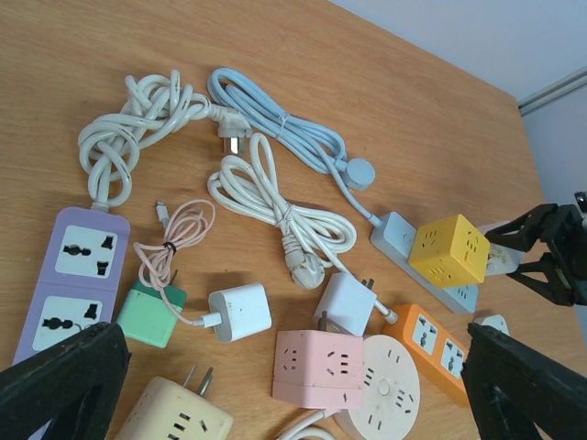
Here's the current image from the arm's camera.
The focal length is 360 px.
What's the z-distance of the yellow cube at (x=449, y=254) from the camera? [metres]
About 0.375 metres

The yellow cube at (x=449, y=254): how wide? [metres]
About 0.091 metres

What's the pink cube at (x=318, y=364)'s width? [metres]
About 0.077 metres

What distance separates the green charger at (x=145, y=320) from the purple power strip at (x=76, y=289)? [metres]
About 0.051 metres

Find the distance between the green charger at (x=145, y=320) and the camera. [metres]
About 0.262 metres

